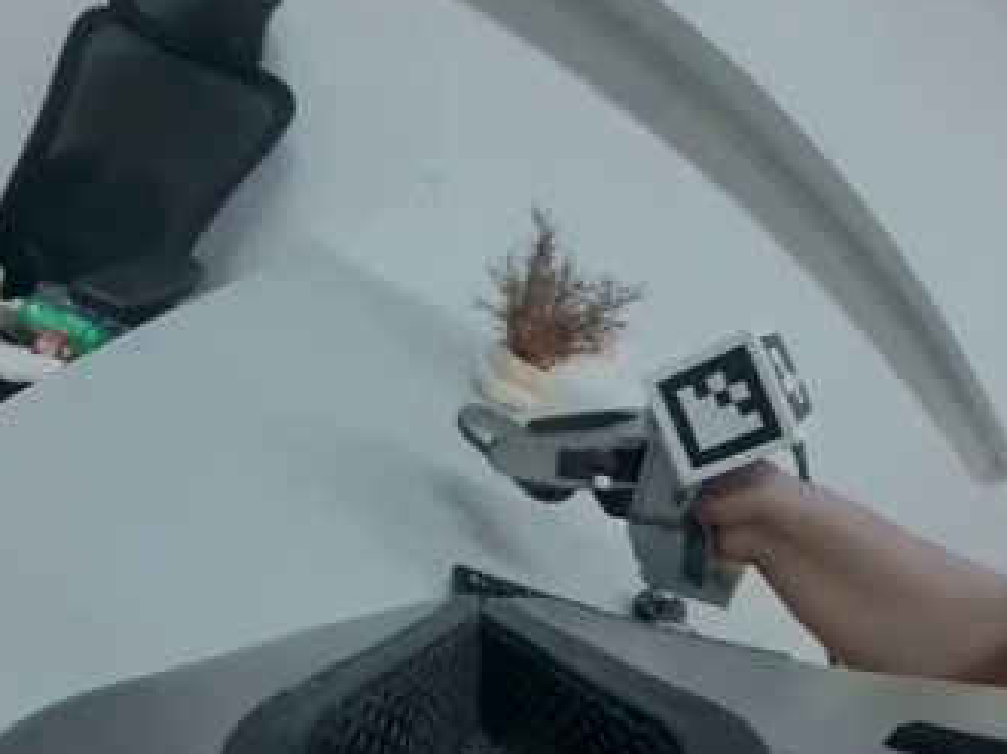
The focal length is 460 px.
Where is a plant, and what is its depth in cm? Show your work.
Position in the image: (556, 315)
Opposite edges: (501, 261), (609, 346)
Size in the image = sqrt((609 - 501)**2 + (346 - 261)**2) = 137 px
True size ~ 20.2 cm
Distance from the camera = focal length * true size / size in the image = 460 * 20.2 / 137 = 67.8 cm
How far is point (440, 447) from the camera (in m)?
0.481
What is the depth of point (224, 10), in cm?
63.1
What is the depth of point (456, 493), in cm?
42.1
